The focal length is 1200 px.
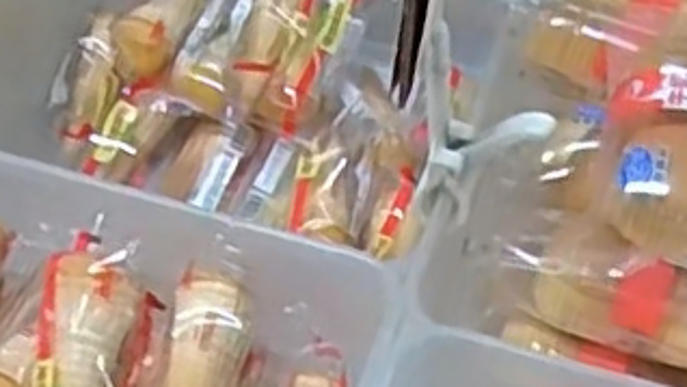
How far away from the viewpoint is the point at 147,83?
0.807m

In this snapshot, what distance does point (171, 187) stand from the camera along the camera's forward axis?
0.811 metres

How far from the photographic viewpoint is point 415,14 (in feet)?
1.545

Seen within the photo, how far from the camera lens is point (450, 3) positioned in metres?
0.820

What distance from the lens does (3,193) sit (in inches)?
25.62

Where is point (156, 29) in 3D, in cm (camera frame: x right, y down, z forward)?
(-12.2, -10.7, 79.4)

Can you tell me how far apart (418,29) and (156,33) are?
35.1 cm

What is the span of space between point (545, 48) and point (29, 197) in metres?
0.299

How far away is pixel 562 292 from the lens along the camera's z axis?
22.86 inches

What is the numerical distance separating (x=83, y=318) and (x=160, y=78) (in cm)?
27.7

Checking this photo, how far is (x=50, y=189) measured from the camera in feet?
2.191

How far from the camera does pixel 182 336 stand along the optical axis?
0.570 m

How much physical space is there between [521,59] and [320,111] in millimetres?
180

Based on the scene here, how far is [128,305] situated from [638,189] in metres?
0.246

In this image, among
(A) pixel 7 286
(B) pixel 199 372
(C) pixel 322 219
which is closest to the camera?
(B) pixel 199 372

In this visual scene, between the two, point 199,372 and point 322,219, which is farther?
point 322,219

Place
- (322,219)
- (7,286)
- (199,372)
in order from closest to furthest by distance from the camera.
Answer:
(199,372) → (7,286) → (322,219)

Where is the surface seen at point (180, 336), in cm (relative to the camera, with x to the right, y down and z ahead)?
(-7.7, 6.7, 57.1)

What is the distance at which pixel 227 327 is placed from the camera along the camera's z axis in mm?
565

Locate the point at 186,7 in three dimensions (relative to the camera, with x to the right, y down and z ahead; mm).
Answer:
(-109, -129, 843)

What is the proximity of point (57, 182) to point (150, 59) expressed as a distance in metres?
0.155

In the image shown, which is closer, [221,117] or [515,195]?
[515,195]

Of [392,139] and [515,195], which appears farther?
[392,139]
